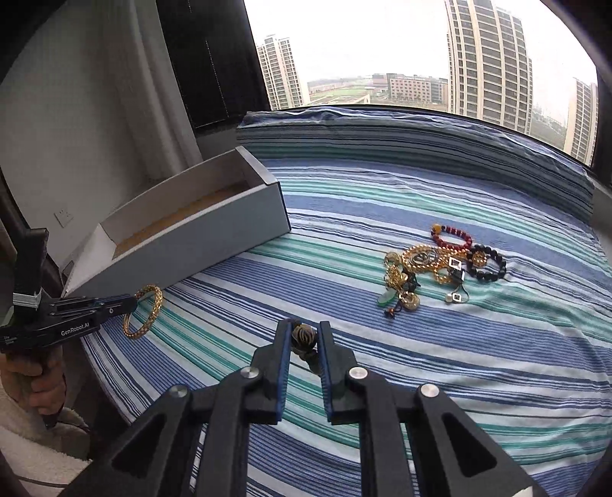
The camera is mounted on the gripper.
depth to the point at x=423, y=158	49.0 cm.
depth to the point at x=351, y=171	52.9 cm.
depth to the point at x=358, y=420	6.4 cm.
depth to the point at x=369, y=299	28.3 cm.
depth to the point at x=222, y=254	37.6 cm.
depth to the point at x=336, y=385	7.1 cm.
